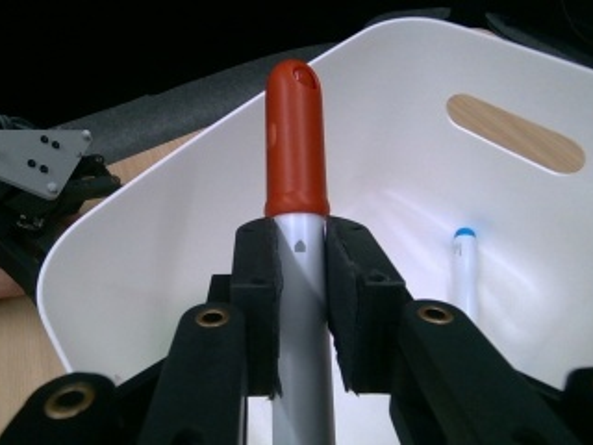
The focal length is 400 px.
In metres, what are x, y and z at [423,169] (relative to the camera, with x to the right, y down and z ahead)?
(0.094, -0.039, 0.308)

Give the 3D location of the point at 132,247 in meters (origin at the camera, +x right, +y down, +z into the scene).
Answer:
(-0.083, 0.013, 0.198)

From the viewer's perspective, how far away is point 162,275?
0.746 feet

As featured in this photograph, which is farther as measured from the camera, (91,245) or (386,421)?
(386,421)

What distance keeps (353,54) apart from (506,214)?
0.486 ft

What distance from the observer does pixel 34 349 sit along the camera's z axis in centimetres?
28.8

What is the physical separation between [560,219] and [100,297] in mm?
266

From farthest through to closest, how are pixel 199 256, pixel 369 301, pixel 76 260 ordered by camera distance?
pixel 199 256 → pixel 76 260 → pixel 369 301

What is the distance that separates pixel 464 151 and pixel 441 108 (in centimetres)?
3.3

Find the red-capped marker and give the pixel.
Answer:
[295, 158]

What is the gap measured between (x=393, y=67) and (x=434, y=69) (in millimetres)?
25

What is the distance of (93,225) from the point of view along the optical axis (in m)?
0.172

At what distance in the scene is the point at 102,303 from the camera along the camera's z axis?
0.193 m

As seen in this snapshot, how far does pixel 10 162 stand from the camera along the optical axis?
216 millimetres

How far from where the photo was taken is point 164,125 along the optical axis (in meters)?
1.219

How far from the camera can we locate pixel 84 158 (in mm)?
310

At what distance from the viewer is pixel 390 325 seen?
2.93 inches

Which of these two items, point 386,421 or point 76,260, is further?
point 386,421
